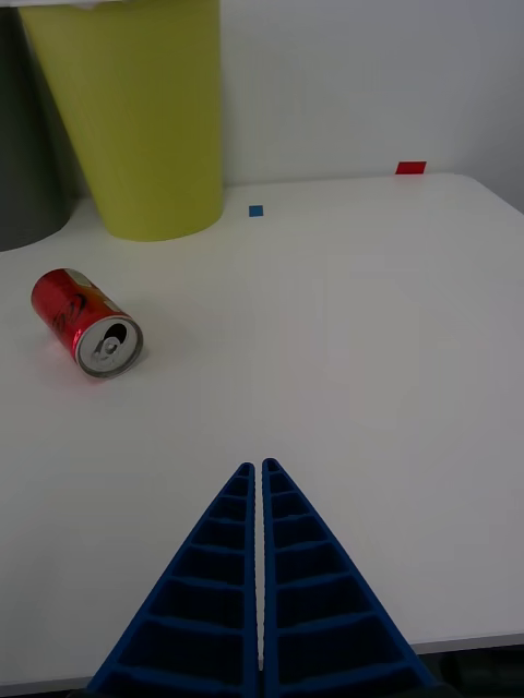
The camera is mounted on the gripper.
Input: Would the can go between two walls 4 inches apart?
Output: yes
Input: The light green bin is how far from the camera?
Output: 16.5 inches
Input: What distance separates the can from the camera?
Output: 11.9 inches
